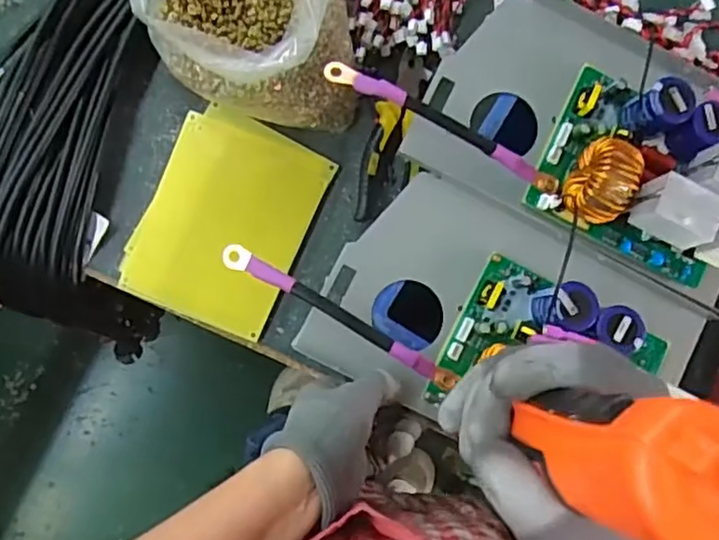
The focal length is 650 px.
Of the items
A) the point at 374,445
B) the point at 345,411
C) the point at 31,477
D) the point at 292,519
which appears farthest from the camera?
the point at 31,477

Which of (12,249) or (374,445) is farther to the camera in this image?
(12,249)

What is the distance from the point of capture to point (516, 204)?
1.606 feet

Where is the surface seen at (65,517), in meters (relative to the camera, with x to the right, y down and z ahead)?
(-0.551, 0.464, 1.219)

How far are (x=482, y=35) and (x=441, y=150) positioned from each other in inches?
4.07

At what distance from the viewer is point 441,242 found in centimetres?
49.4

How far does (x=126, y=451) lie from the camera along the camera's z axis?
1.250 metres

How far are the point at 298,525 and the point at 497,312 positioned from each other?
0.207 metres

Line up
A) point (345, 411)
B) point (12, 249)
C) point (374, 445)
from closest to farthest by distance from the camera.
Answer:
point (345, 411) → point (374, 445) → point (12, 249)

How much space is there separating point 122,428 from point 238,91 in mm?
948

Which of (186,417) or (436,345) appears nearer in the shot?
(436,345)

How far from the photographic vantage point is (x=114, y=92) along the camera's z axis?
0.539 meters

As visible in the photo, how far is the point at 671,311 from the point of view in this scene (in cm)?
50.1

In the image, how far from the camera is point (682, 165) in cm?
48.3

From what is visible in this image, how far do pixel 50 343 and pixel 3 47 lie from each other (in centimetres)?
78.8

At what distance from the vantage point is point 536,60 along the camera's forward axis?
50.9 centimetres

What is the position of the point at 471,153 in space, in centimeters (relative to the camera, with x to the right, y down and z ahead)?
(8.5, -8.8, 49.0)

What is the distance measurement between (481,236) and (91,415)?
3.236ft

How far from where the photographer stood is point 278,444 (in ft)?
1.290

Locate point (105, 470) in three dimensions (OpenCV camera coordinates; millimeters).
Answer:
(-482, 381, 1234)

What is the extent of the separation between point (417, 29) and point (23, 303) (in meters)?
0.428

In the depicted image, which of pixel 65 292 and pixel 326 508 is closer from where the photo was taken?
pixel 326 508

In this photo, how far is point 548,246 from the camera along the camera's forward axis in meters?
0.484
